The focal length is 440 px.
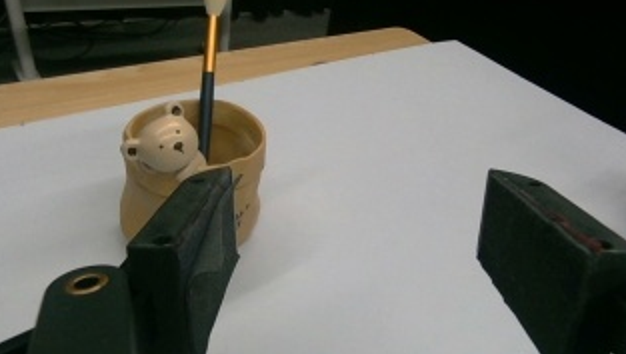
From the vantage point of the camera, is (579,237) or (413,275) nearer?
(579,237)

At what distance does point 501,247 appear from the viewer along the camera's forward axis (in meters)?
0.093

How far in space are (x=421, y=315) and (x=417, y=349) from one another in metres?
0.025

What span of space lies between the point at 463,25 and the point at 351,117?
2.607 ft

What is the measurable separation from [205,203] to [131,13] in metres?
2.208

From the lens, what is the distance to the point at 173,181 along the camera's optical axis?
221 mm

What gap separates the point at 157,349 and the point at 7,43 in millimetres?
2120

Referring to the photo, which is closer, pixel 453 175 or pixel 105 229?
pixel 105 229

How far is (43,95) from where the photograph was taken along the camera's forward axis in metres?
0.404

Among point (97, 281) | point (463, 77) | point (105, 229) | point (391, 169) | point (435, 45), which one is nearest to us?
point (97, 281)

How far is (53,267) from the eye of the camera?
0.250 m

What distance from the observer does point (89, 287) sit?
69 millimetres

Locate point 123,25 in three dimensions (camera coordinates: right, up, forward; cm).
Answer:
(-88.7, 70.9, 203.1)

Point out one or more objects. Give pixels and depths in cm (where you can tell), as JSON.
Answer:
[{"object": "tan cup", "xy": [237, 155]}, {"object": "thin brush", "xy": [209, 61], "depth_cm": 26.7}]

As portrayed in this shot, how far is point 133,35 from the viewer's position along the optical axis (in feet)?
6.484

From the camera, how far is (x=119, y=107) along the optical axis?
380mm

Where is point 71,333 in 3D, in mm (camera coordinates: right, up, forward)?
(-32, -21, 57)

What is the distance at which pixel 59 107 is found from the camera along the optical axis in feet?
1.300
